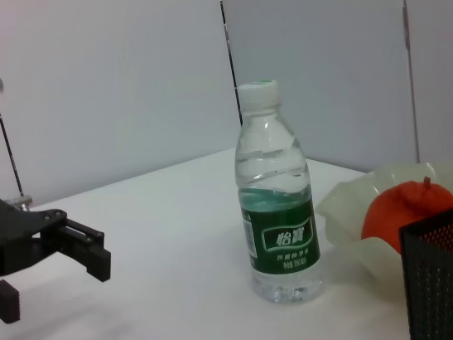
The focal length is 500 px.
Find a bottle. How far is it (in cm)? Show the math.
Location: (278, 224)
Edges: (258, 82), (291, 302)
Apparent size = √((291 - 258)² + (302 - 82)²) = 222 px
Actual size ≈ 17.6 cm
Depth = focal length · actual size / apparent size = 500 · 17.6 / 222 = 39.6 cm
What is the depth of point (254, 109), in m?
0.379
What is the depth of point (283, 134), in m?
0.386
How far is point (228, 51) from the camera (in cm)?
91.4
